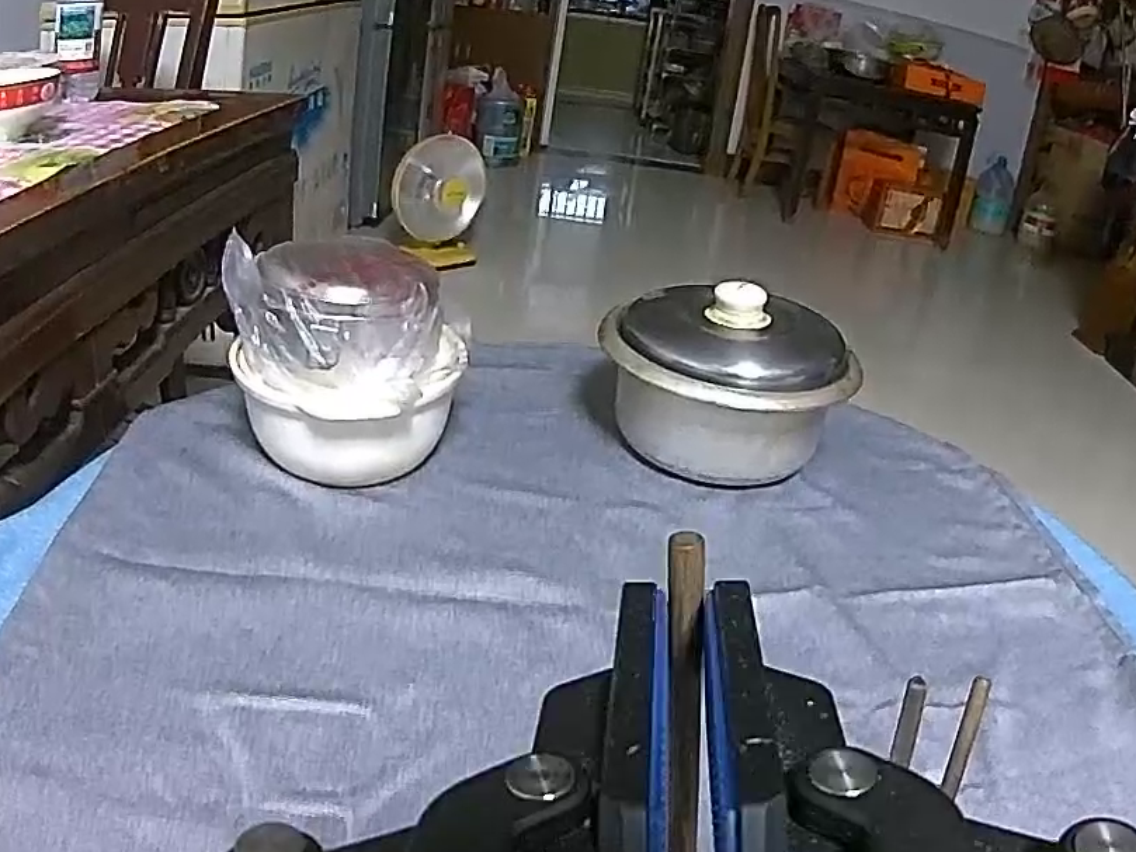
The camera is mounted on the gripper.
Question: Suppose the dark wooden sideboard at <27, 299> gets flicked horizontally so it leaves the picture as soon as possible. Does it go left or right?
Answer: left

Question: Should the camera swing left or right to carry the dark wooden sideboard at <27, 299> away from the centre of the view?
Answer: right

